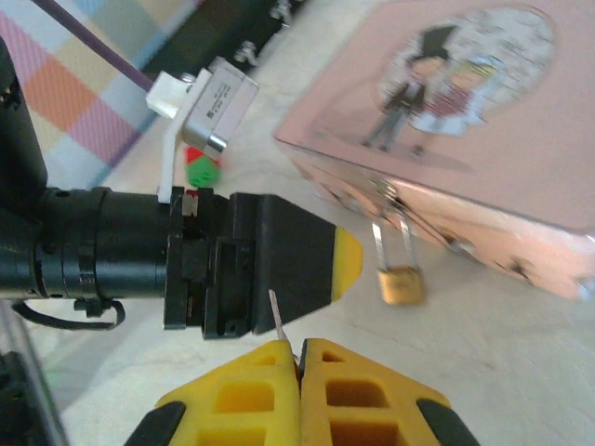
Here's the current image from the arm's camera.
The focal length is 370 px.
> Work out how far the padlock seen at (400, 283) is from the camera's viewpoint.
262 millimetres.
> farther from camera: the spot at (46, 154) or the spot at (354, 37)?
The spot at (46, 154).
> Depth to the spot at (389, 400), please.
62 millimetres.
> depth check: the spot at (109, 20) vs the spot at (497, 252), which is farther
The spot at (109, 20).
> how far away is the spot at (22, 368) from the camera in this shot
458 millimetres.
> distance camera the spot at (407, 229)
285 millimetres.
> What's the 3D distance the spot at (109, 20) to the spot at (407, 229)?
634 millimetres.
